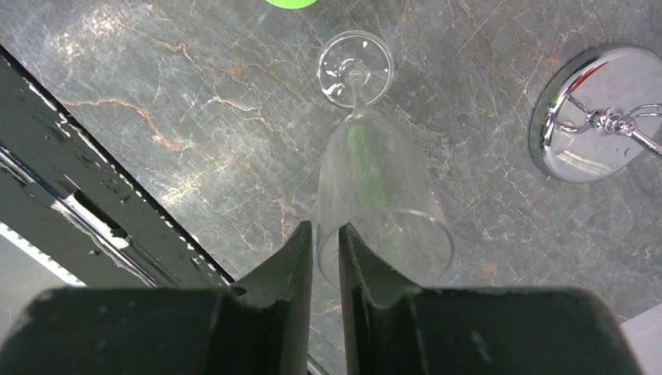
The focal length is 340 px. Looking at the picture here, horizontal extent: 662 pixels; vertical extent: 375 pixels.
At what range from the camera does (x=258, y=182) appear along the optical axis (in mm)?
334

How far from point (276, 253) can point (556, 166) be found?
371 mm

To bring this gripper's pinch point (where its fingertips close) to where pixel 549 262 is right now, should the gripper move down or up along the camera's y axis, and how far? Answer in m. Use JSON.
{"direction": "down", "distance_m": 0.083}

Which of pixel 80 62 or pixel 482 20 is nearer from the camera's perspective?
pixel 80 62

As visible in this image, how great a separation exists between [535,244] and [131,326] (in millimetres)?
495

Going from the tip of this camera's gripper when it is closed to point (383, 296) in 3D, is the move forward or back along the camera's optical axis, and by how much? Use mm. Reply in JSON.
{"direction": "back", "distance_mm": 79}

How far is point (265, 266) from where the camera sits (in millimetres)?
93

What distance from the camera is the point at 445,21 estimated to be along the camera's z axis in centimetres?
29.9

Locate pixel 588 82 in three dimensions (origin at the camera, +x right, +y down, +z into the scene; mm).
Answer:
(252, -103, 325)

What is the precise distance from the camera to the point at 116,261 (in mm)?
341

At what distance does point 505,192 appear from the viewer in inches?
15.34

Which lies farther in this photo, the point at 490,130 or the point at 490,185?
the point at 490,185

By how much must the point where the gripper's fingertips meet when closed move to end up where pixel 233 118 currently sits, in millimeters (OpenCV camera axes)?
(-85, -80, 155)

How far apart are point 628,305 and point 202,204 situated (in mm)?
643

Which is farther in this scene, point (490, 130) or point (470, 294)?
point (490, 130)

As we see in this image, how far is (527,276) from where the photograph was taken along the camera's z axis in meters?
0.46

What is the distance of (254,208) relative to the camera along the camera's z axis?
1.134ft

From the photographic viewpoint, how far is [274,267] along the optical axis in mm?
91

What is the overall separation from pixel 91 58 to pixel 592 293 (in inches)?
26.54

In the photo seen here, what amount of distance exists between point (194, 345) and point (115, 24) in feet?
1.02

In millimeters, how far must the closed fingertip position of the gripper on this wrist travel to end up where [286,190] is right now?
199

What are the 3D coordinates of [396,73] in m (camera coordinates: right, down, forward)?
(0.062, -0.107, 0.311)

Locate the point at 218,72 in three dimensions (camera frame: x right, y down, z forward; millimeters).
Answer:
(-94, -99, 286)

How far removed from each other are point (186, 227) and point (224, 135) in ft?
0.35

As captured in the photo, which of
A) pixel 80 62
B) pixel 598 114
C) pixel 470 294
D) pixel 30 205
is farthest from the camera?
pixel 598 114

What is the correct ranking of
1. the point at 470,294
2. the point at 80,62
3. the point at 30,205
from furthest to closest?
the point at 30,205 → the point at 80,62 → the point at 470,294

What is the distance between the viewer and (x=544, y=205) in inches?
16.05
